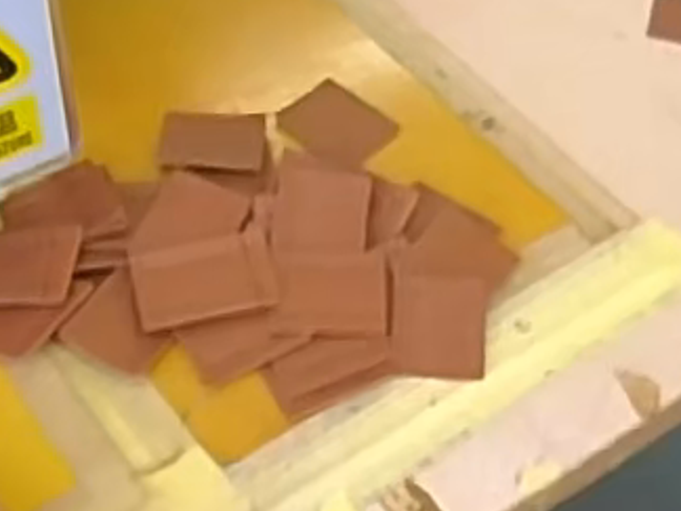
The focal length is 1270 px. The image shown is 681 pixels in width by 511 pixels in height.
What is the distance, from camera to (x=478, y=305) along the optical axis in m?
0.440

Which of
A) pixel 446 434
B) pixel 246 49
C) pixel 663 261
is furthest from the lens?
pixel 246 49

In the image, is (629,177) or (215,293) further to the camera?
(629,177)

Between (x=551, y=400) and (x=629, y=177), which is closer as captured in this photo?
(x=551, y=400)

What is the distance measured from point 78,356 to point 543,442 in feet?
0.508

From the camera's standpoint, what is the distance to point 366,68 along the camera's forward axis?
0.516 meters

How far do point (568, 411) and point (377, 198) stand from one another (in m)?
0.102

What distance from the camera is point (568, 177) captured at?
484 mm

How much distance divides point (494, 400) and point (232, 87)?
17.0 centimetres

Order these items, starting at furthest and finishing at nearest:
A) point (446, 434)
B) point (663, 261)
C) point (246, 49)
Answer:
point (246, 49) > point (663, 261) > point (446, 434)

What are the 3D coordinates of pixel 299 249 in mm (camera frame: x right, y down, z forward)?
(-14, -2, 441)

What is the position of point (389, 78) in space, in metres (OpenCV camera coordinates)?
(0.020, -0.071, 0.512)

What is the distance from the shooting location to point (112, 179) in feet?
1.515

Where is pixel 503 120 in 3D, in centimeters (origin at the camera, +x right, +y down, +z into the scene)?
(6.4, -5.3, 50.4)

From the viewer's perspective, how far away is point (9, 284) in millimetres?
428

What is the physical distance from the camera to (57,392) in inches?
15.98

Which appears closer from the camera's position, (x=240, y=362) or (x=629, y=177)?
(x=240, y=362)

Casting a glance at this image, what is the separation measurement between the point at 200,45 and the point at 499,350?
0.182 meters

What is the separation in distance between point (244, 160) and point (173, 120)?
3.7cm

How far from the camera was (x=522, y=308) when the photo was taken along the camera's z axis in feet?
1.458

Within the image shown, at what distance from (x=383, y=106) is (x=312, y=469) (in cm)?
16.2

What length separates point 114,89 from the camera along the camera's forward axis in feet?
1.603

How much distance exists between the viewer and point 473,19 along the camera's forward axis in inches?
21.34
